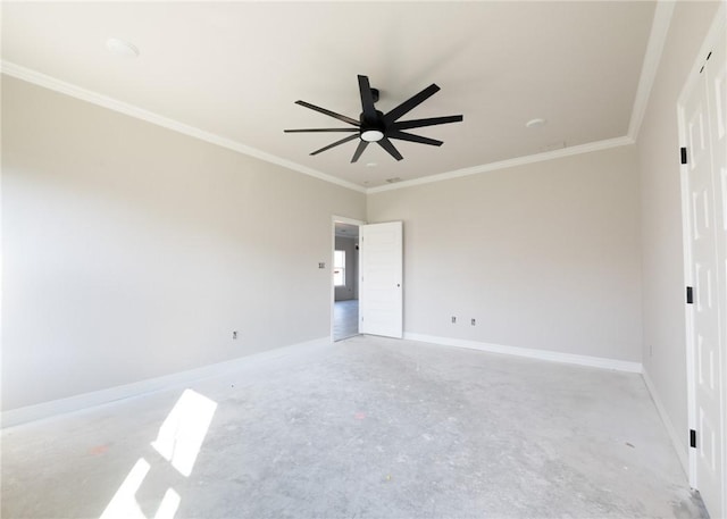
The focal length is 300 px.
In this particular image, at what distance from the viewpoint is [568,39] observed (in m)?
2.20

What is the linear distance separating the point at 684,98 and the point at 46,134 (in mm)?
4831

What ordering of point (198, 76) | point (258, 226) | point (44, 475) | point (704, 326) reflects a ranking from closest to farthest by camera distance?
point (704, 326), point (44, 475), point (198, 76), point (258, 226)

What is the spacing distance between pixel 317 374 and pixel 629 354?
3.94 metres

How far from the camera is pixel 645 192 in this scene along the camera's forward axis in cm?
320

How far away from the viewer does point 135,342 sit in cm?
312

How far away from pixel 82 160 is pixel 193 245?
125 centimetres

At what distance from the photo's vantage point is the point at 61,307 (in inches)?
107

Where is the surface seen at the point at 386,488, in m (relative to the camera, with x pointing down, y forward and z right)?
(1.35, 1.77, 0.14)

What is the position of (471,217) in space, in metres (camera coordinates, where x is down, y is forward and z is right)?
(-0.70, 5.04, 1.82)

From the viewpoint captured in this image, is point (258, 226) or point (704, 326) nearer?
point (704, 326)

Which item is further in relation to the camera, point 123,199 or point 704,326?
point 123,199

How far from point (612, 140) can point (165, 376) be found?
611 cm

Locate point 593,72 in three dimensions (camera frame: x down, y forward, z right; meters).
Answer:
(-1.59, 2.56, 1.96)

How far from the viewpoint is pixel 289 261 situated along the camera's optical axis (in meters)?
4.70

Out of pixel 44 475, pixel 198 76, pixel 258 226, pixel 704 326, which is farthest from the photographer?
pixel 258 226

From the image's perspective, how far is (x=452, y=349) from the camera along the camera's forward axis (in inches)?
193

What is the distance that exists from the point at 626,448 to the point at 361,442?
6.27 feet

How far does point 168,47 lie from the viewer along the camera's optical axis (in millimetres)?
2293

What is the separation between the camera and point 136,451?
2.14m

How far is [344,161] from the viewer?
4641 mm

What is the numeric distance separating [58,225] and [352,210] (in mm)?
4152

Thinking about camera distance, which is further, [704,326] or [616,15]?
[616,15]
